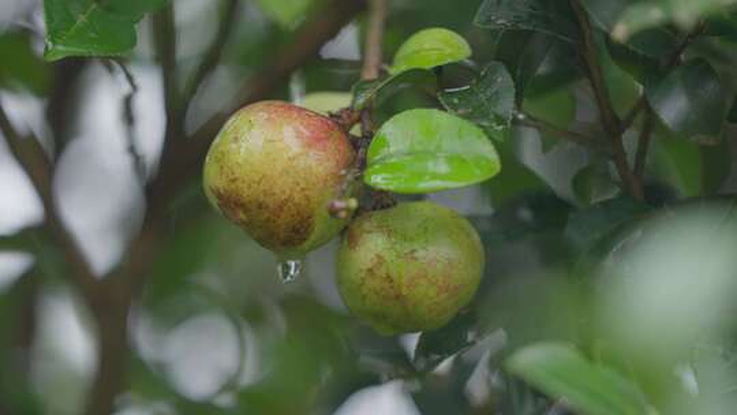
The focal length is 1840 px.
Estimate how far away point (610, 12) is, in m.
0.440
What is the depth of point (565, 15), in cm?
47.7
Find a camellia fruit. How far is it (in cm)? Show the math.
Pixel: (279, 175)
Edge pixels: (254, 104), (306, 251)
Span in the image = sqrt((306 - 254)^2 + (251 - 104)^2) = 156 px
Physical span: about 3.9 cm
Distance = focal length * physical span / span in the image = 1840 * 3.9 / 156 = 46.0 cm
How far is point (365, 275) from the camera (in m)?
0.472
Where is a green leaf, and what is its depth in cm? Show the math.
Pixel: (429, 153)
Edge pixels: (369, 156), (496, 150)
Span in the image = sqrt((496 - 369)^2 + (156 - 150)^2) = 127 px
Physical span: about 3.0 cm
Distance = focal length * physical span / span in the image = 1840 * 3.0 / 127 = 43.5 cm
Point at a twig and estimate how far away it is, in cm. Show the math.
Pixel: (131, 122)
Edge pixels: (120, 60), (142, 183)
Span in the image = sqrt((142 - 120)^2 + (183 - 60)^2) = 125 px
Physical span: about 4.3 cm
Distance = focal length * physical span / span in the image = 1840 * 4.3 / 125 = 63.3 cm
